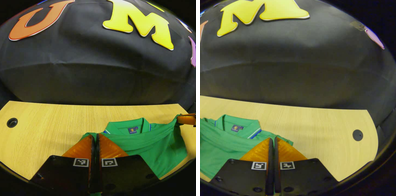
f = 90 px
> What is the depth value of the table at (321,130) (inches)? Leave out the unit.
10.1
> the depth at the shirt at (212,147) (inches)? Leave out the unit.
4.6
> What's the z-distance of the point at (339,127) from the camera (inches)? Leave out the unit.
10.6
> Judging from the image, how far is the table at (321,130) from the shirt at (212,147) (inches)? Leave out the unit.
13.5
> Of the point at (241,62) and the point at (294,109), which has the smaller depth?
point at (241,62)
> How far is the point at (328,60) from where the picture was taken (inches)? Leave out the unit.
9.2
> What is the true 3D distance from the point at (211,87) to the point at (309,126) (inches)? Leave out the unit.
20.3
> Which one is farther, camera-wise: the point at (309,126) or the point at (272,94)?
point at (272,94)
